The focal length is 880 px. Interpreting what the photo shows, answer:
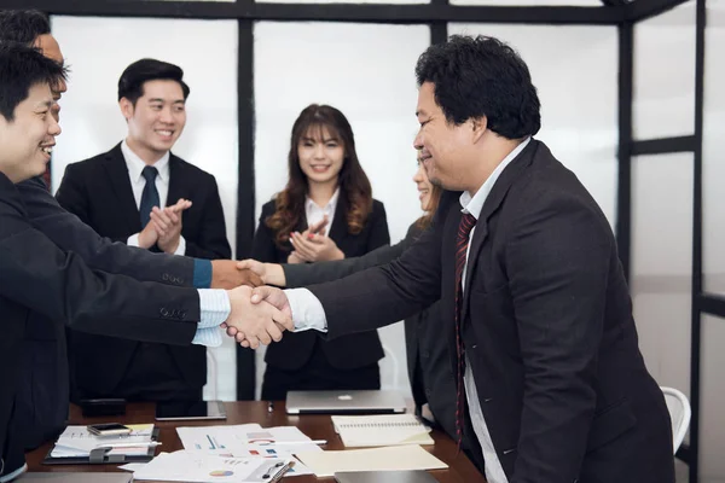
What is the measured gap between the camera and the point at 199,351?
143 inches

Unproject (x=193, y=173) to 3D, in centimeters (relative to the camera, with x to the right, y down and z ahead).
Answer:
(-74, -30, 388)

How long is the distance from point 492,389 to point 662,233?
9.49ft

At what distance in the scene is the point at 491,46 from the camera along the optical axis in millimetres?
1999

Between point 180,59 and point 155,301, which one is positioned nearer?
point 155,301

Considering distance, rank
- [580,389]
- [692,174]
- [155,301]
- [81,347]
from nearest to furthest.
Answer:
1. [580,389]
2. [155,301]
3. [81,347]
4. [692,174]

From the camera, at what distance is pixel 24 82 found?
6.81 feet

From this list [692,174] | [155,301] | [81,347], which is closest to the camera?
[155,301]

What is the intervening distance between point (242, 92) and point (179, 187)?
994mm

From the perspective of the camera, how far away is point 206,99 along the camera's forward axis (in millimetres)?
4637

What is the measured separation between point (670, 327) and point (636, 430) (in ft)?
8.66

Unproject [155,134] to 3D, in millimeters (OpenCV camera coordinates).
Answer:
(-895, -462, 3789)

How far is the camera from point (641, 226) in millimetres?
4734

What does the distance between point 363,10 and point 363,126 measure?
0.61 m

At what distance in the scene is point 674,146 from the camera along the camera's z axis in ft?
14.0

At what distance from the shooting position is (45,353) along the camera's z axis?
7.73ft

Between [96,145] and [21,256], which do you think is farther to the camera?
[96,145]

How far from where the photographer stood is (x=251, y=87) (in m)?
4.64

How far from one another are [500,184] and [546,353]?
0.42m

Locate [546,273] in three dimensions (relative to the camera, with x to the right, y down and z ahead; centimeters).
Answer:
(37, 6, 174)

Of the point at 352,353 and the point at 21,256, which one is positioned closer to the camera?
the point at 21,256

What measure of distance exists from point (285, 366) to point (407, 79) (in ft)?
6.38

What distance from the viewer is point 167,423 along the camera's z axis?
2570 mm
